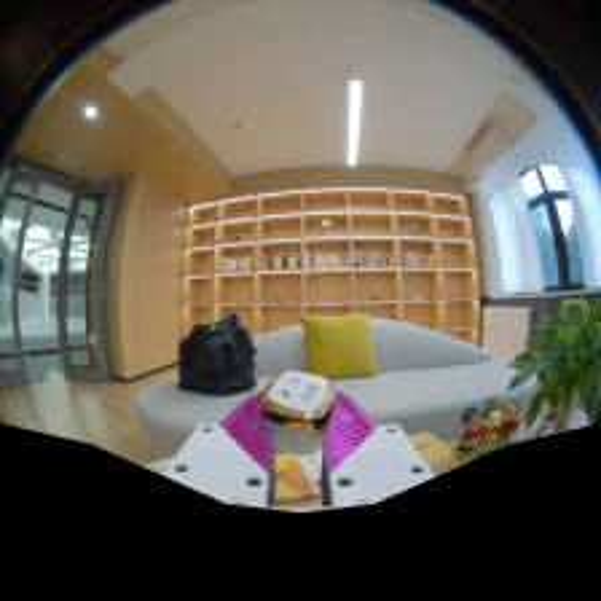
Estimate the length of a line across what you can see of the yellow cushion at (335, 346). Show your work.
Actual size ≈ 36.2 cm
Endpoints: (307, 346), (371, 346)
Size in pixels = 371 - 307 = 64 px
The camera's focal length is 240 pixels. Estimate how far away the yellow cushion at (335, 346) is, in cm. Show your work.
Distance = focal length × actual size / size in pixels = 240 × 36.2 / 64 = 135.8 cm
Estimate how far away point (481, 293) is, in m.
2.446
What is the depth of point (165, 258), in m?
2.387
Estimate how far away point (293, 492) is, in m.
0.309
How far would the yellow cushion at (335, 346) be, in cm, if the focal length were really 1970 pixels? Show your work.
Distance = focal length × actual size / size in pixels = 1970 × 36.2 / 64 = 1114.3 cm
